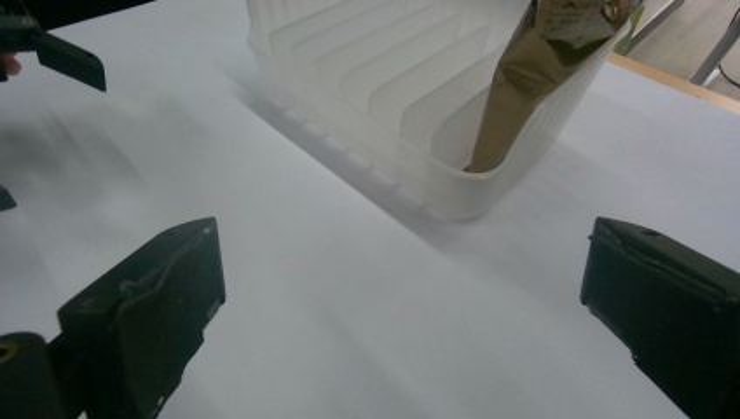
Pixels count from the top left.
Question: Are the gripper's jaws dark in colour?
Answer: Yes, they're dark

Question: Measure how much further back the pouch @ (x=529, y=84) is relative to the spot at (x=625, y=329). In cm, please. Reply in plain English.
Answer: The pouch @ (x=529, y=84) is more remote from the camera than the spot at (x=625, y=329) by 10.9 centimeters.

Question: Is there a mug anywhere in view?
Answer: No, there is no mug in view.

Question: quick q: the spot at (x=334, y=383) farther from cam than the bin @ (x=384, y=96)? Reply YES or NO.
Answer: NO

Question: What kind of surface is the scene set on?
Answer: A plain white tabletop

